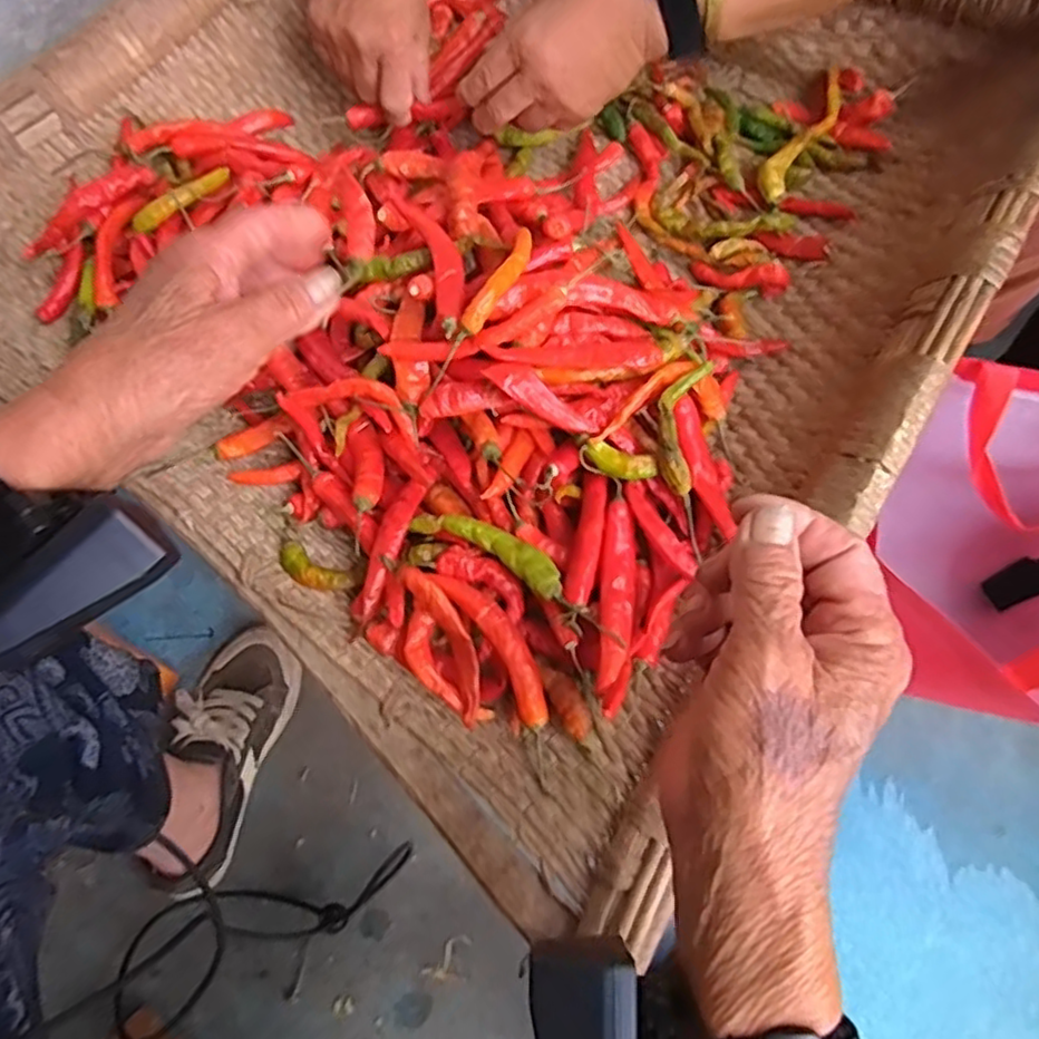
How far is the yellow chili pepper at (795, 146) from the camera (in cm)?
52.7
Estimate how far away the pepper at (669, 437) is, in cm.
40.3
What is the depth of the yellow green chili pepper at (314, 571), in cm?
41.3
